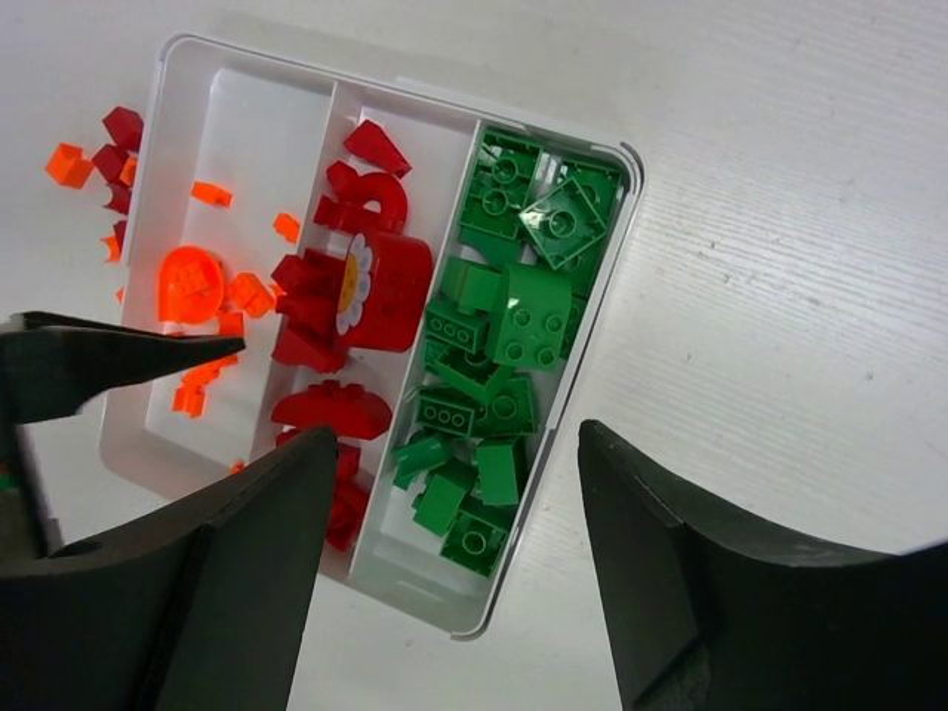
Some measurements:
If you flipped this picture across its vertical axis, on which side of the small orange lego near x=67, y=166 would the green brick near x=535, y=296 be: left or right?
left
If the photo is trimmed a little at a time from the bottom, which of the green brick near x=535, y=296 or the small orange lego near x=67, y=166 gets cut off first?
the green brick
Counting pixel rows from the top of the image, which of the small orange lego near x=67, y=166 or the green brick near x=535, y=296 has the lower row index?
the small orange lego
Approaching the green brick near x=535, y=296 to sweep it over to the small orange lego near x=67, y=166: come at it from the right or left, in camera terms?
right
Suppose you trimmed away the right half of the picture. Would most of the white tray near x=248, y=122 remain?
yes
